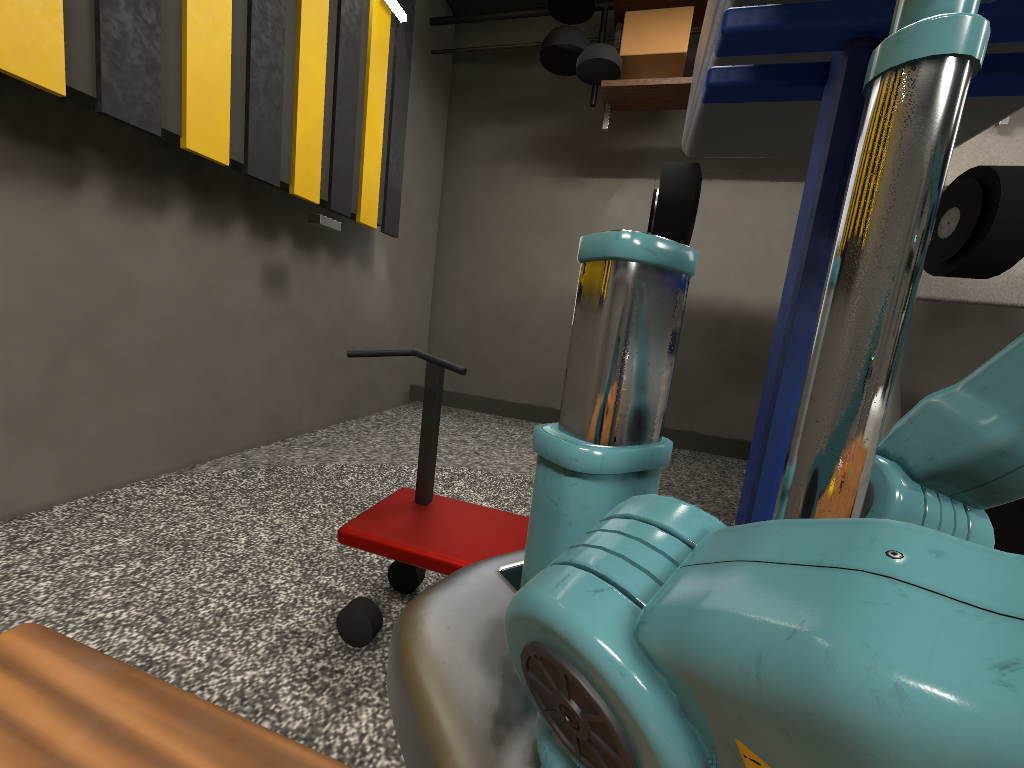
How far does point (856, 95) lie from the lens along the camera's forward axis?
130.1cm

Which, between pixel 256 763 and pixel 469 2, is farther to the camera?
pixel 469 2

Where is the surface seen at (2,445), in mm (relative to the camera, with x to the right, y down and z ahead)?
(-2182, 263, 1781)

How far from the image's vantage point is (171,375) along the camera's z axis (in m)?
2.398

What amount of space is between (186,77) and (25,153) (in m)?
0.720

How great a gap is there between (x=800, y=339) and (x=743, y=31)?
1.004 m

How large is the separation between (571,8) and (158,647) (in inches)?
207.78

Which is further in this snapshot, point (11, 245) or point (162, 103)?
point (162, 103)

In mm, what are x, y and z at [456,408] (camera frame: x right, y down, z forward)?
(-685, 302, 5130)

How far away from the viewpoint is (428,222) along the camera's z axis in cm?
490.1

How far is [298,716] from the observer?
1118 millimetres

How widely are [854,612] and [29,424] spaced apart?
2841 millimetres

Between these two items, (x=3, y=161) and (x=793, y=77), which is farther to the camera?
(x=3, y=161)

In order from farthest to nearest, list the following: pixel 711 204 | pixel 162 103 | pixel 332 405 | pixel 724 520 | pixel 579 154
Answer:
pixel 579 154
pixel 711 204
pixel 332 405
pixel 724 520
pixel 162 103

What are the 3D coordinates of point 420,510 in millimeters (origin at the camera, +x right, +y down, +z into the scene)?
(-327, 453, 1488)

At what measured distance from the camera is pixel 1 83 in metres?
1.627

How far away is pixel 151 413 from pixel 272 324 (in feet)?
3.121

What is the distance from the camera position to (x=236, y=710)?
111.5 cm

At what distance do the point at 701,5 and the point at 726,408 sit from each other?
11.996 ft

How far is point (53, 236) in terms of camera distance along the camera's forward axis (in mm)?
1835

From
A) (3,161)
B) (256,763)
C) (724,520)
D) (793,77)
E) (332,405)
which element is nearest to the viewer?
(256,763)

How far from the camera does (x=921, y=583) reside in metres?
0.119

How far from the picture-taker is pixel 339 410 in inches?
152.37
